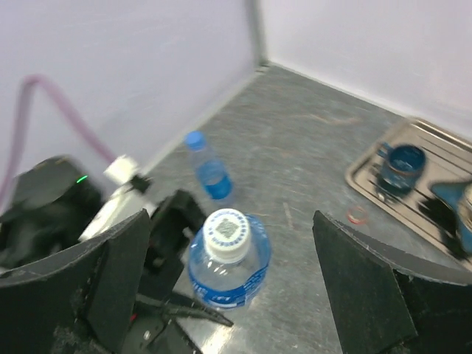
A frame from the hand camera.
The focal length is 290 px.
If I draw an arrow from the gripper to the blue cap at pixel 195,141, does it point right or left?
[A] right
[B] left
B
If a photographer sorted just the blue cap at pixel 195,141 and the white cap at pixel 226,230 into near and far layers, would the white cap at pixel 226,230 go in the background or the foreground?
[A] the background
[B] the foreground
B
